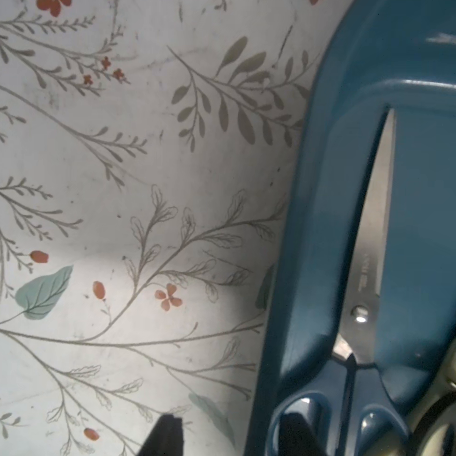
Tell me the sideways distance I'd have to cover to line up with the dark blue-handled scissors located at column 346, row 391. Use cm.
5.2 centimetres to the right
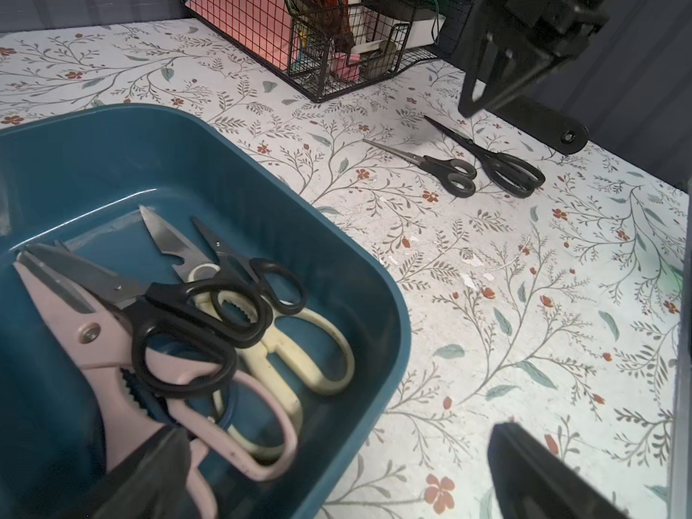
Tell me the sideways distance I'd have to cover to line up with the pink scissors located at column 94, row 339. Use cm.
13.0 centimetres to the left
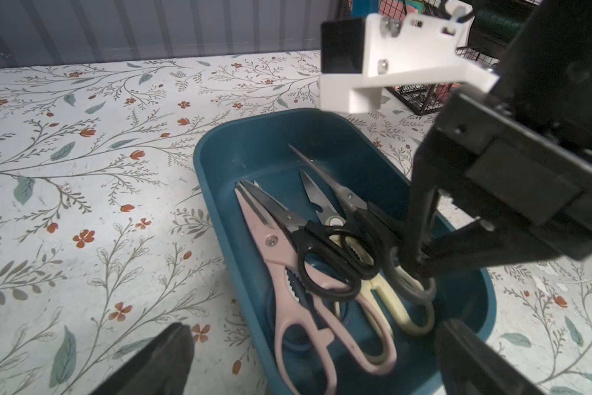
Tell me the sideways distance I'd have to cover to line up with the pink scissors located at column 274, row 246. Use cm.
3.2 centimetres to the left
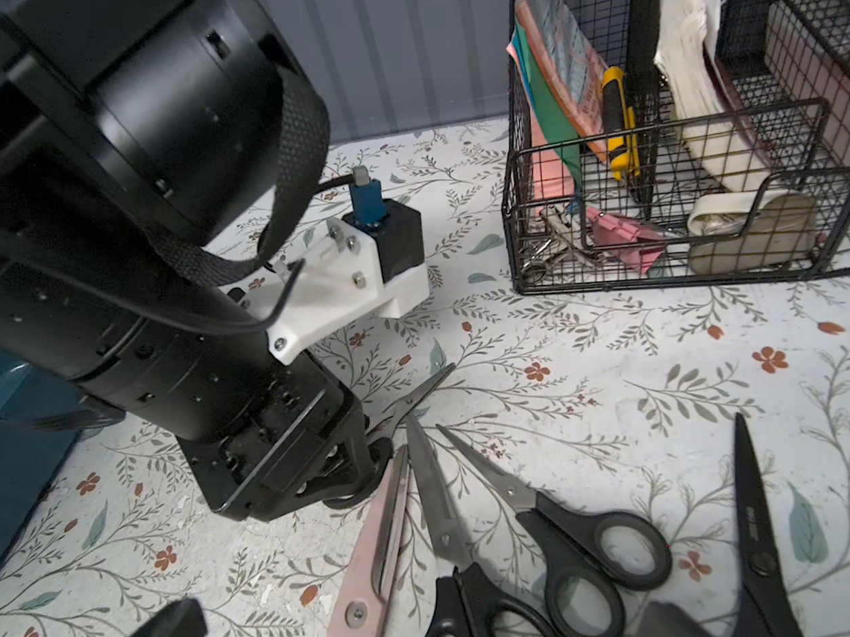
Tell me the sideways distance I'd have to cover to line up with the black-handled scissors located at column 565, row 532. Use cm.
6.9 centimetres to the right
